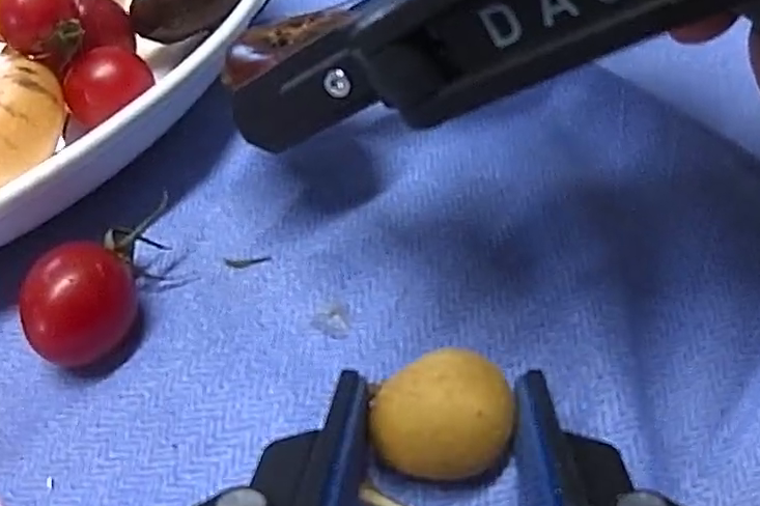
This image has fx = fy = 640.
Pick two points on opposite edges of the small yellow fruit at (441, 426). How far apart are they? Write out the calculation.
Physical size: about 2.6 cm
Edges: (441, 349), (441, 481)
Size in pixels = 481 - 349 = 132 px
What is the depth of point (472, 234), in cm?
17.2
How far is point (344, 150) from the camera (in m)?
0.195
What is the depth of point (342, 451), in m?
0.096
